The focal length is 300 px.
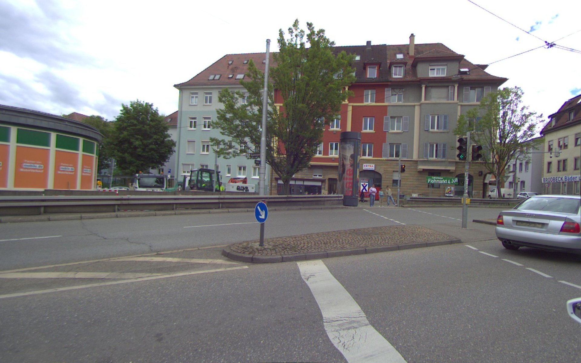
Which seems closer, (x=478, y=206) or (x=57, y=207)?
(x=57, y=207)

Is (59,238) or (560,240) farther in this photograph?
(59,238)

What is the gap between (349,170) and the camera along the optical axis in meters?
19.8

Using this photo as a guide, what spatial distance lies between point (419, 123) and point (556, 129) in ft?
87.8

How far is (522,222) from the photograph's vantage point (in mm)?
6378

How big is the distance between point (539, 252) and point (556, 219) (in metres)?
1.19

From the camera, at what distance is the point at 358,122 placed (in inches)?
1481

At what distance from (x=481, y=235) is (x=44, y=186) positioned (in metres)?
13.9

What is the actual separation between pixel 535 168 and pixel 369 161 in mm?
35487

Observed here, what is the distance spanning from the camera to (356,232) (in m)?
7.57

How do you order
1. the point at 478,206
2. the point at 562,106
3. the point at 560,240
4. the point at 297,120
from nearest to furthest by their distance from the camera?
the point at 560,240, the point at 297,120, the point at 478,206, the point at 562,106

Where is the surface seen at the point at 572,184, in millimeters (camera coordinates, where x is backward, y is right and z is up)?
(-41909, 39331, -141)

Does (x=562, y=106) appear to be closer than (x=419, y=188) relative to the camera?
No

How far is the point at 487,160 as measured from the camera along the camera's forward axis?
34.7m

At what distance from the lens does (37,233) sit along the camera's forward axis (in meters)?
7.12

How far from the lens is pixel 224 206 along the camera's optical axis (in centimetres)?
1375

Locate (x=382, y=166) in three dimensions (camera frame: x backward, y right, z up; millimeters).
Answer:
(-36884, 11175, 2079)

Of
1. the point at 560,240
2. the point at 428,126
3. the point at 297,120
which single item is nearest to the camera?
the point at 560,240

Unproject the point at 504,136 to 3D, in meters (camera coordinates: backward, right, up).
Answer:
(-28.72, 20.39, 4.39)

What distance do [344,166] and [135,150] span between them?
34.1 m

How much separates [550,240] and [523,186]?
2324 inches

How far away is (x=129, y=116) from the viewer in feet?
138

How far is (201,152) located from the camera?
41.6m
